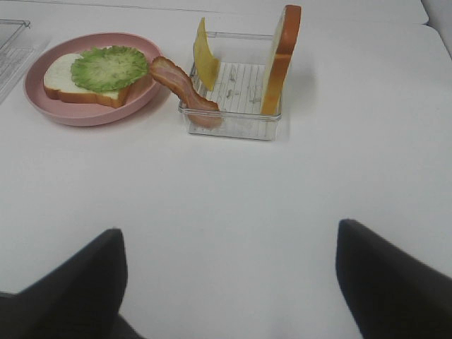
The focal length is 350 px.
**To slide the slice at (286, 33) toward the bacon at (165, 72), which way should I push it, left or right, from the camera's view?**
Left

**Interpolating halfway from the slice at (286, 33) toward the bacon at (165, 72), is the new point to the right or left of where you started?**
Left

